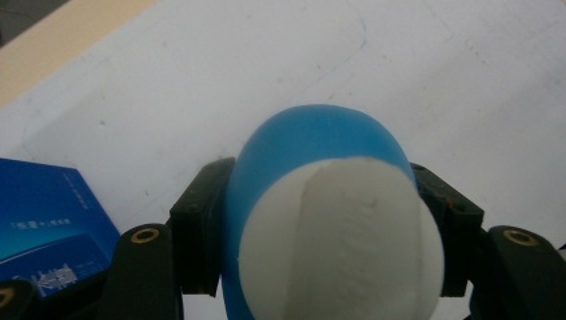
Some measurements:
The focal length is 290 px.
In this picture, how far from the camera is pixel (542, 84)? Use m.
around 0.322 metres
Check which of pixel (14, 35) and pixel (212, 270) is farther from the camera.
pixel (14, 35)
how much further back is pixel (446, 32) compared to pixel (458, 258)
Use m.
around 0.259 metres
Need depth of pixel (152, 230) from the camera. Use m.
around 0.071 metres
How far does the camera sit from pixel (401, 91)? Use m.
around 0.331 metres
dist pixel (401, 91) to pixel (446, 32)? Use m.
around 0.089 metres
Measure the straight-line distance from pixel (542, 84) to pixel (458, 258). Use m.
around 0.364 metres
